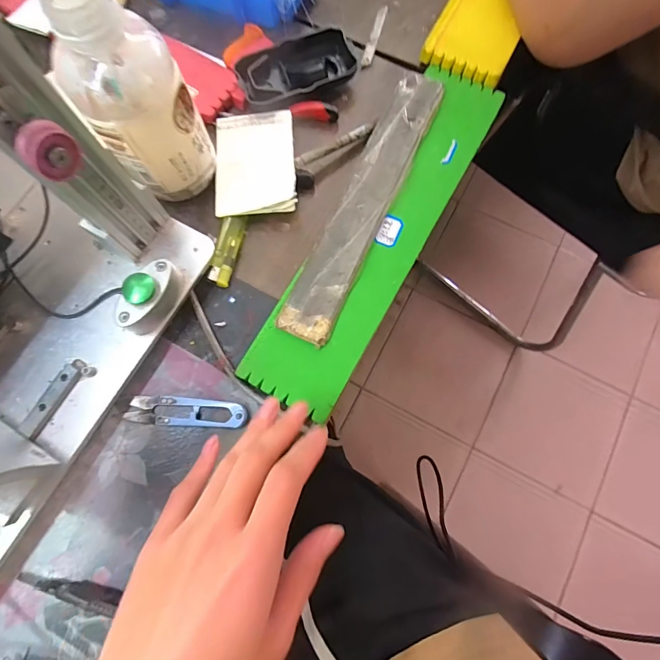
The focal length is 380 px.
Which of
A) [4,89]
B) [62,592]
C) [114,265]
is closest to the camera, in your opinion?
[4,89]

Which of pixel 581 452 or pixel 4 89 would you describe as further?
pixel 581 452

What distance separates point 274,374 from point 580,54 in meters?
0.396

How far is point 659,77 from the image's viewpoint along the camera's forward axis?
0.401 metres

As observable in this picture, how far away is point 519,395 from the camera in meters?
0.977

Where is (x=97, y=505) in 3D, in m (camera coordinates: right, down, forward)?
(-0.177, 0.134, 0.292)

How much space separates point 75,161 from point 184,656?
0.793 ft

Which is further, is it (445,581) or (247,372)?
(445,581)

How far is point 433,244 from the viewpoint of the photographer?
1212mm

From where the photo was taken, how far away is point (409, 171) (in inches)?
13.49

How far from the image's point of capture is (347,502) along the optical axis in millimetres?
399

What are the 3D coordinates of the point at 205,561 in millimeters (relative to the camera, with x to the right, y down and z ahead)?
(-59, 110, 181)

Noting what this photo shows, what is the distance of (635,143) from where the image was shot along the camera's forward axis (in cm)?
46.5

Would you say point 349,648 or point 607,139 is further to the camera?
point 607,139

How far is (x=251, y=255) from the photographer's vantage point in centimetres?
34.2

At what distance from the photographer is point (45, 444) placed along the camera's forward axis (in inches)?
11.10

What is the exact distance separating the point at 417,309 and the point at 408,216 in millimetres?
716

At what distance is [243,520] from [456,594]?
30.2cm

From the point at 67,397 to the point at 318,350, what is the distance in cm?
19.4

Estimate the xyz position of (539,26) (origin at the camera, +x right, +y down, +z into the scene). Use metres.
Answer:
(0.187, -0.271, 0.342)

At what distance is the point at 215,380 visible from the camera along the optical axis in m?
0.314

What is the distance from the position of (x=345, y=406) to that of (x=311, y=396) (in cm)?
67.4

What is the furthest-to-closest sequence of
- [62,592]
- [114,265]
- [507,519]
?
[507,519] > [114,265] > [62,592]
